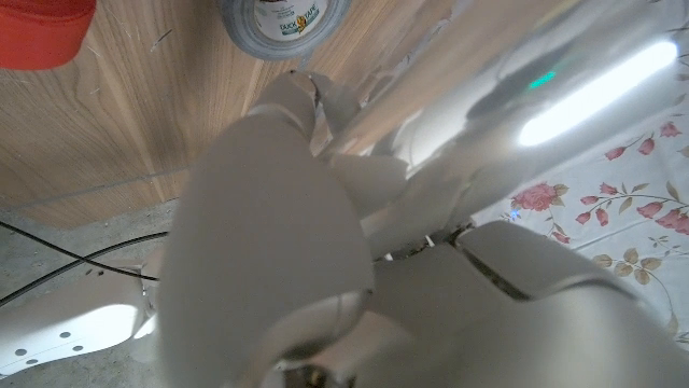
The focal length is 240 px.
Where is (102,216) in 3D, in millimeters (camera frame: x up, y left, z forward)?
(-35, 555, 564)

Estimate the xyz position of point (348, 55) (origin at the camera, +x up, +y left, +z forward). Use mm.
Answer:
(225, -16, 408)

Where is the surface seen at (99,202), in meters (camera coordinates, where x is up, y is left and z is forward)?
(-0.005, 0.501, 0.503)

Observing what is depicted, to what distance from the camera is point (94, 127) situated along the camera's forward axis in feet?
1.061

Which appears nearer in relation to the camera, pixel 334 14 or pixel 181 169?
pixel 334 14

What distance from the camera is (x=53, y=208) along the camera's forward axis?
45.2 cm

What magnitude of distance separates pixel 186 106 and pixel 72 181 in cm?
24.9

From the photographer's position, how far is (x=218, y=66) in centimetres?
31.8

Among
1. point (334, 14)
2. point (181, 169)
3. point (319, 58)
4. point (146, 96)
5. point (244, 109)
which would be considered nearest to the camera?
point (334, 14)

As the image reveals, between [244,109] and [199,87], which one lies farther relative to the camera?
[244,109]

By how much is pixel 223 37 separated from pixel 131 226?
681mm

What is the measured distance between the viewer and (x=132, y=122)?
0.343 m

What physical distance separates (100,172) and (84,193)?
0.083m

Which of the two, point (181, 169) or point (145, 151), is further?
point (181, 169)

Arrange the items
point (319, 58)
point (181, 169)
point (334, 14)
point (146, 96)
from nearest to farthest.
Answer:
1. point (334, 14)
2. point (146, 96)
3. point (319, 58)
4. point (181, 169)

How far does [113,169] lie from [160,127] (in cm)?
13.8

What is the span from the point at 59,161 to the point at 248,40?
0.350 metres

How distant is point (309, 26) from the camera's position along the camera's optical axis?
282mm

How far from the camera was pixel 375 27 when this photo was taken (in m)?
0.373

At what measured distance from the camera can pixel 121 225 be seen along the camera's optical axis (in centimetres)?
66.3

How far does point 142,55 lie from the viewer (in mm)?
263

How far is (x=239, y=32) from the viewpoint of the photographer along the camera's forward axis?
0.759ft

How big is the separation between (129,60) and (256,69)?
14.2 cm
